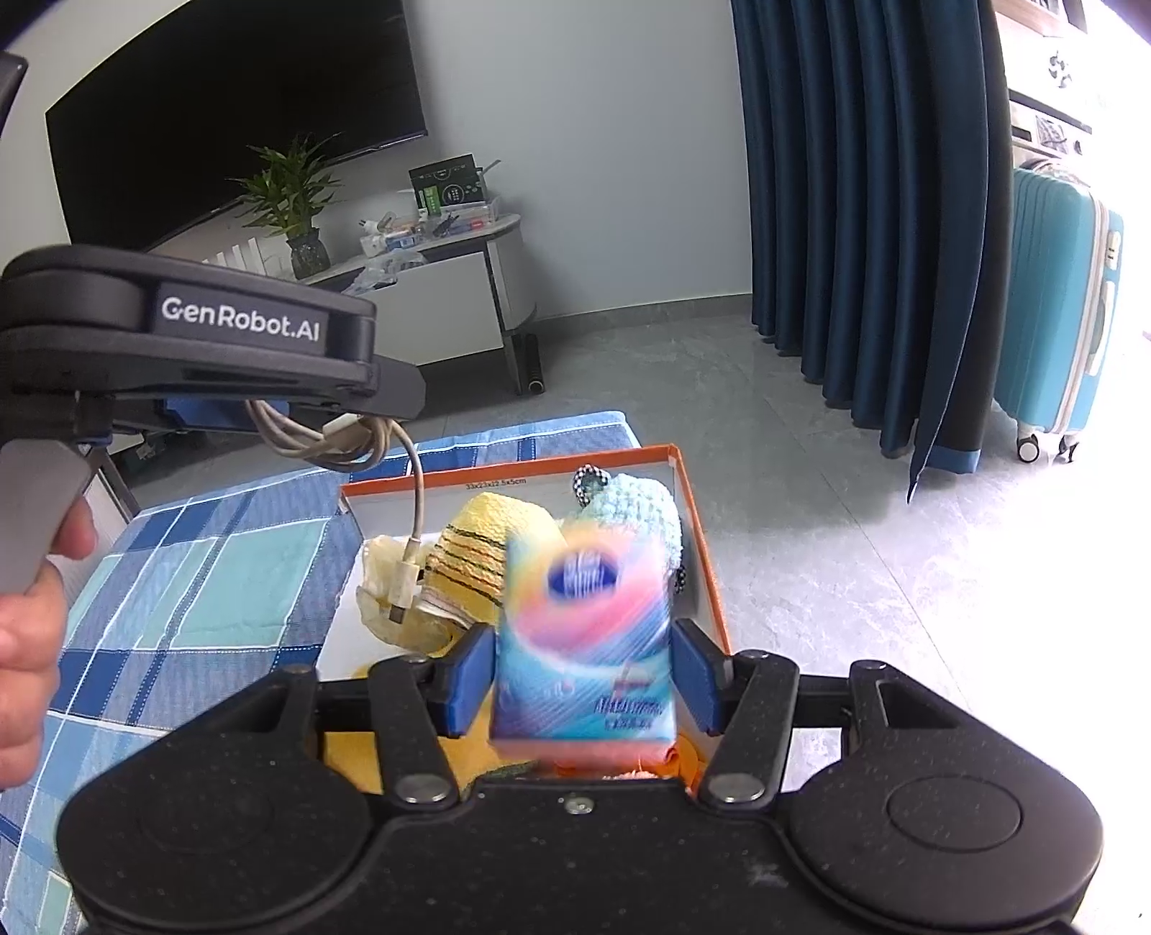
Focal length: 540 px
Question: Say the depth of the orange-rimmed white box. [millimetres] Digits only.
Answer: 353

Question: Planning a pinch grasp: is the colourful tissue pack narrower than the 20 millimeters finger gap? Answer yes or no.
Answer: no

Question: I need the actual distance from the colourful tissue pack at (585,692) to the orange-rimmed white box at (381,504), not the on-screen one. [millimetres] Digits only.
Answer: 273

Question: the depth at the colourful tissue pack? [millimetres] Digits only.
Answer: 121

